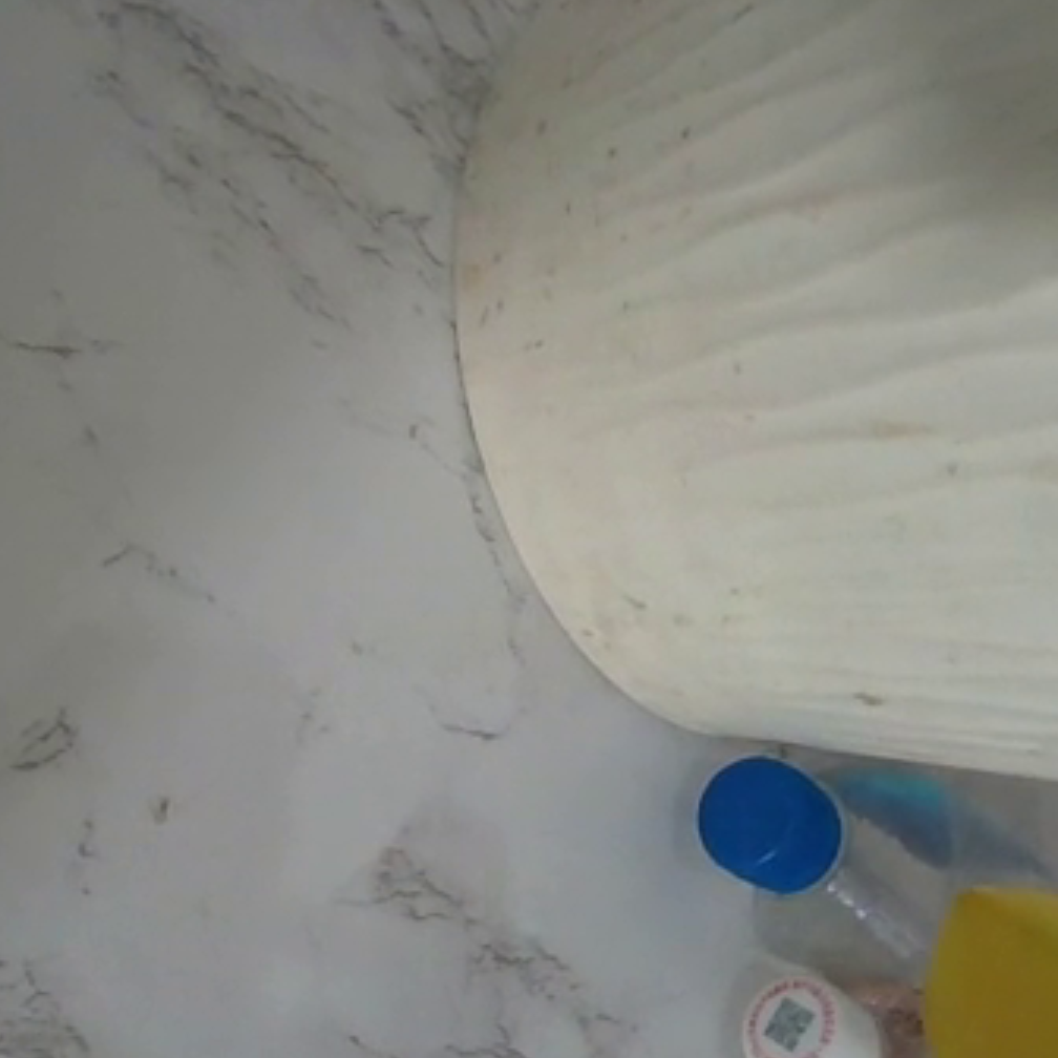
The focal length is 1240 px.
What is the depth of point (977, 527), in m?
0.202
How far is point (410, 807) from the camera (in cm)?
27.0
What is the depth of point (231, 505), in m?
0.246
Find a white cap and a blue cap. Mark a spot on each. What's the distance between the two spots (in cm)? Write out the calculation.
White cap: at (810, 1037), depth ~ 31.2 cm
Blue cap: at (769, 826), depth ~ 29.9 cm
Offset in the image plane ~ 5.9 cm
Depth offset = 31.2 - 29.9 = 1.3 cm
Distance = sqrt(offset in the image plane**2 + depth offset**2) = sqrt(5.9**2 + 1.3**2) = 6.0 cm
